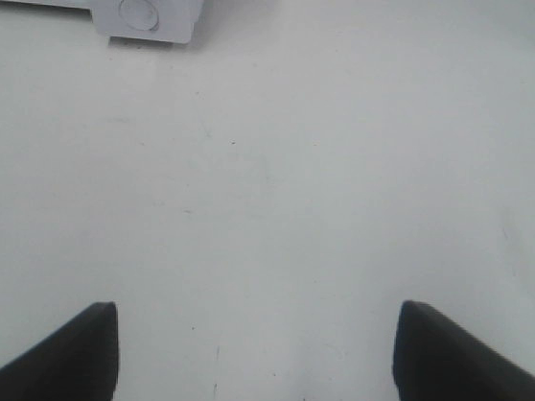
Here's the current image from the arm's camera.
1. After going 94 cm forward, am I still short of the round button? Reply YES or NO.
NO
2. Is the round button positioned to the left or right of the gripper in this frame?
left
